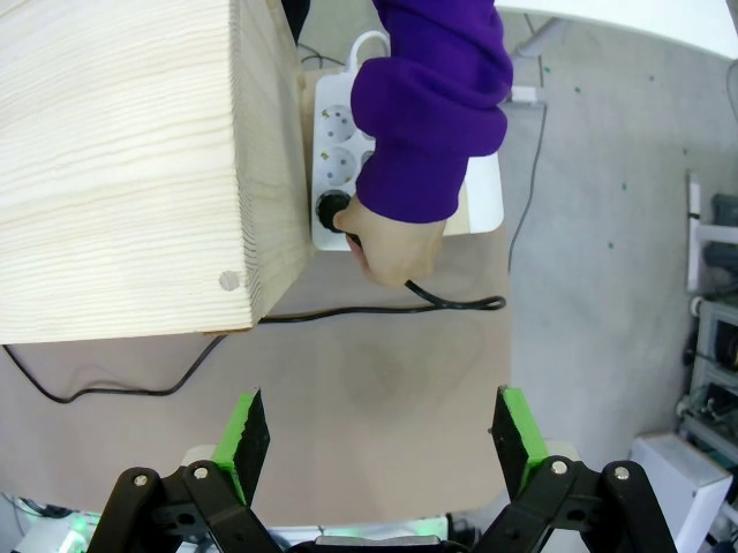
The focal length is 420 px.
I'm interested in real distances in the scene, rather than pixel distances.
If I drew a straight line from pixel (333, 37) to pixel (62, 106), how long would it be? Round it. ~135 centimetres
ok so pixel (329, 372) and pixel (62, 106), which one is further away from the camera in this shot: pixel (329, 372)
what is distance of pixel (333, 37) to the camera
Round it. ~125 centimetres
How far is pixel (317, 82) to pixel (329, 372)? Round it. ~34 centimetres
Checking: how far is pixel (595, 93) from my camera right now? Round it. ~134 centimetres
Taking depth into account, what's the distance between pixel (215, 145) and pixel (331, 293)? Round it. ~36 centimetres
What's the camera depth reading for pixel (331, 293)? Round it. ~50 centimetres
